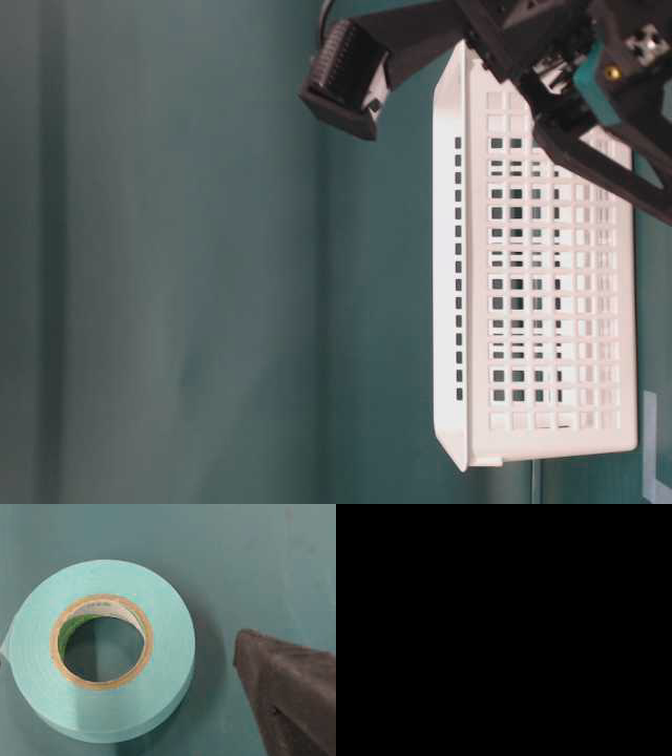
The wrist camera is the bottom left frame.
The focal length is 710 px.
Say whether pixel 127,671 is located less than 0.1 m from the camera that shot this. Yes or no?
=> no
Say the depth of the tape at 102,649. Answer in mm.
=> Along the camera's viewing axis, the tape at 102,649 is 211 mm out.
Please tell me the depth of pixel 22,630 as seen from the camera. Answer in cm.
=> Pixel 22,630 sits 20.3 cm from the camera.
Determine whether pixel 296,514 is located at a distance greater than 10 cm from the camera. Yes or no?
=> yes
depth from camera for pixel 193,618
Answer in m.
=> Pixel 193,618 has a depth from the camera of 0.215 m.
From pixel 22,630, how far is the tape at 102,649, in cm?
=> The vector from pixel 22,630 to the tape at 102,649 has a length of 2.5 cm.
